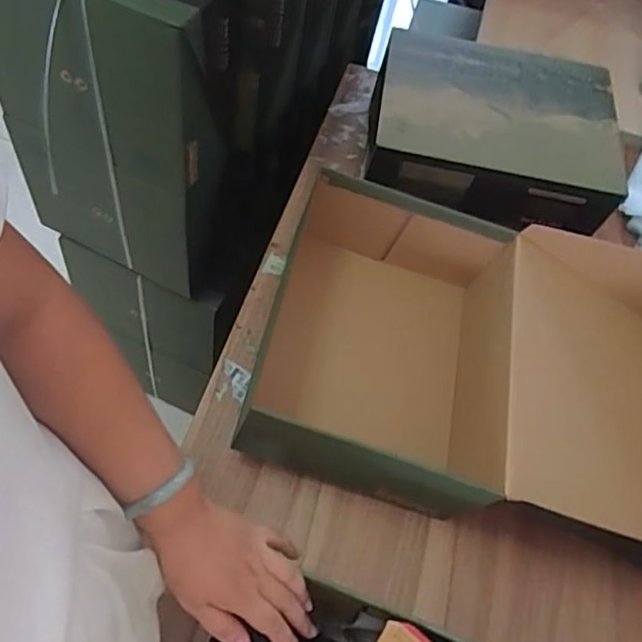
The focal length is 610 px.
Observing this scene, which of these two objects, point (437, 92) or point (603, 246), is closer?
point (603, 246)

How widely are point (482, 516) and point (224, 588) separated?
0.331 meters

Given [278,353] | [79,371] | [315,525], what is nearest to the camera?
[79,371]

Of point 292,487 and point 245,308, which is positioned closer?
point 292,487

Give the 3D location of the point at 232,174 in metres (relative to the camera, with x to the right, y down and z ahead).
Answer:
(-0.138, -0.227, 0.917)

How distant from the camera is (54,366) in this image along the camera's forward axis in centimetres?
37.2

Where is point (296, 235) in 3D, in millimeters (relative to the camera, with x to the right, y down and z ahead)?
(-35, -118, 829)

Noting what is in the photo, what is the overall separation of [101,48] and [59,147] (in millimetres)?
220

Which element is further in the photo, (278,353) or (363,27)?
(363,27)

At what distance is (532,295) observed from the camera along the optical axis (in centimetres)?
81.3

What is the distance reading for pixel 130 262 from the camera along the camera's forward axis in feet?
3.285

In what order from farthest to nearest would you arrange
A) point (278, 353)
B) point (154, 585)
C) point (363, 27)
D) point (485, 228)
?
point (363, 27), point (278, 353), point (485, 228), point (154, 585)

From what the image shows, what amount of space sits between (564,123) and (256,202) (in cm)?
45.6

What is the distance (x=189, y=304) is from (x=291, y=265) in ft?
0.864

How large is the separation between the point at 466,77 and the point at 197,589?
0.761 meters

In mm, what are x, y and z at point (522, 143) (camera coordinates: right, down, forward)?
(262, -235, 823)

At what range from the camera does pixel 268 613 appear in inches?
19.23

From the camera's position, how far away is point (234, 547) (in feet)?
1.556

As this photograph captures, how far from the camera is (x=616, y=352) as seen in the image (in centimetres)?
83.6

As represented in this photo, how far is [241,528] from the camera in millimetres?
490

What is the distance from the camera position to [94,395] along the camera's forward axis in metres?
0.391

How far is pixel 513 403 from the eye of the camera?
89.3cm

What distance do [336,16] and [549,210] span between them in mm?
497
